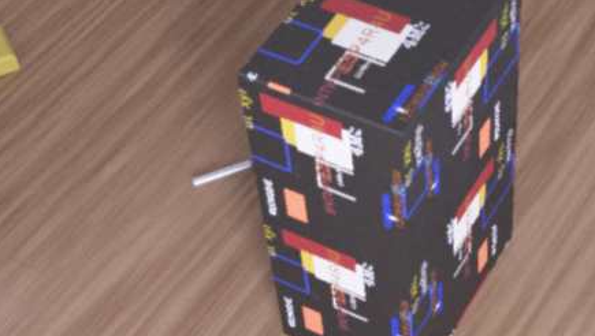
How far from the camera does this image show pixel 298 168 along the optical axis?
0.496 meters

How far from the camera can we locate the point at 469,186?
535 millimetres

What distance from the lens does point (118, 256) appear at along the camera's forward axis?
63.9 cm

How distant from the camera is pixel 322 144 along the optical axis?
1.565 ft

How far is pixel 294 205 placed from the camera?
51.6 cm

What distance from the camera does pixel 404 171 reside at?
462 mm
